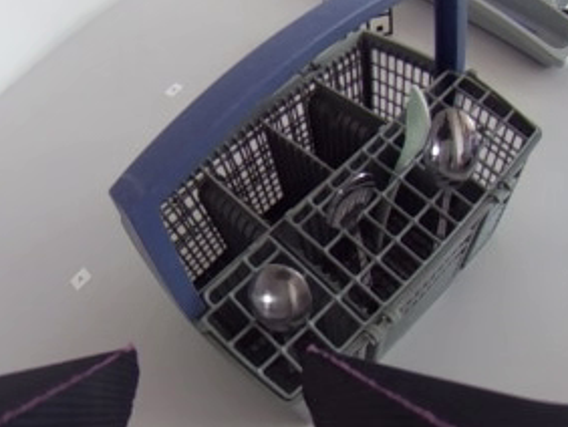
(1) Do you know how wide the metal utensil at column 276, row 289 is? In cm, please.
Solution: Around 2.9 cm
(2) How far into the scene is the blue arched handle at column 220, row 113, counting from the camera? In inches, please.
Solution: Around 5.9 in
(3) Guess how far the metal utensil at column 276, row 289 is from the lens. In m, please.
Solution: Around 0.206 m
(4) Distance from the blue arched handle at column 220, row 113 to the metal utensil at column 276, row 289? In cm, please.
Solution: Around 9.0 cm
